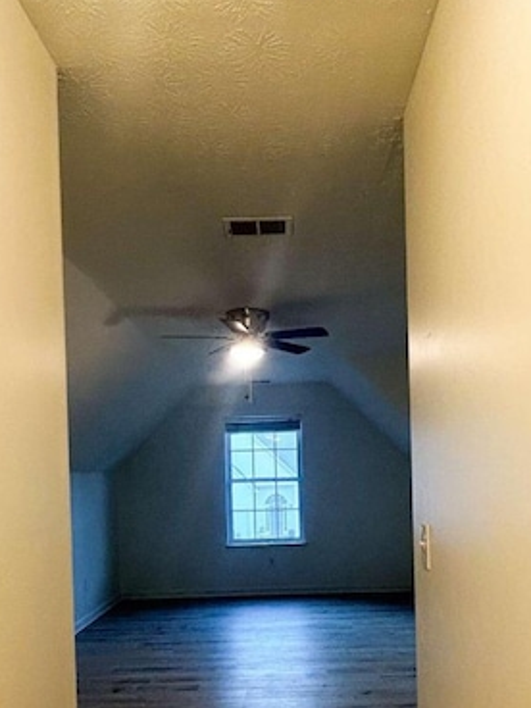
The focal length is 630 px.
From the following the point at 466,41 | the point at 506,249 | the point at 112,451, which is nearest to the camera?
the point at 506,249

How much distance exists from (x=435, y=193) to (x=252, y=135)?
77 cm

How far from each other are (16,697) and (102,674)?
369cm

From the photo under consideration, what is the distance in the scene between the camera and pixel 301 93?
1979 mm

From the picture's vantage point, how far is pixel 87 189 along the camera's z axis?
2.55 metres

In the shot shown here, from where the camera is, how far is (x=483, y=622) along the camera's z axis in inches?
44.6

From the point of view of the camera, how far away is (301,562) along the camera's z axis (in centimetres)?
739

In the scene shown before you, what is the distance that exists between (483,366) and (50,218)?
3.68 ft

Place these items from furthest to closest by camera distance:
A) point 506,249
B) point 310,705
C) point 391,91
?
point 310,705
point 391,91
point 506,249

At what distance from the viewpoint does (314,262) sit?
347cm

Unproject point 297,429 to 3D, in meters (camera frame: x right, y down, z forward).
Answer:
(0.41, 1.03, 7.77)

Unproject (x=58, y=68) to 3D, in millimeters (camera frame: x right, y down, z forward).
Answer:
(-528, -699, 1864)

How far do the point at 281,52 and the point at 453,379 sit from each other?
956 mm

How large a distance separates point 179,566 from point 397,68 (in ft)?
21.8

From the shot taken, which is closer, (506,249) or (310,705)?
(506,249)

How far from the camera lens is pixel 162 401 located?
6871 mm

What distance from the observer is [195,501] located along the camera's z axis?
7642 millimetres

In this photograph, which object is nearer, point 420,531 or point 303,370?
point 420,531

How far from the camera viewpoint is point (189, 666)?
14.7 feet

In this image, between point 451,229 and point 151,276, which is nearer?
point 451,229

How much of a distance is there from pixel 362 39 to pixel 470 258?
729 mm

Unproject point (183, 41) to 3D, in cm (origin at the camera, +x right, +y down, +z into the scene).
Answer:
(-19, -72, 175)

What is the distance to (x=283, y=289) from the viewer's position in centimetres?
399
